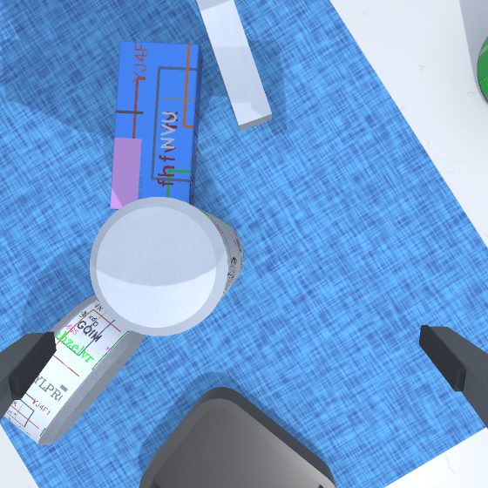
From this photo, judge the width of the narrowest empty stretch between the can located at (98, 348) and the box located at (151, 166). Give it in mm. approx. 52 millimeters
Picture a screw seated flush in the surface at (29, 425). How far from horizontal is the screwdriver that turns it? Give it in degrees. approx. 55 deg
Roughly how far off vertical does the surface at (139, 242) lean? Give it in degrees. approx. 90 deg
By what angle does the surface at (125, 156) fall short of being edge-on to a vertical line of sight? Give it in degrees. approx. 90 deg
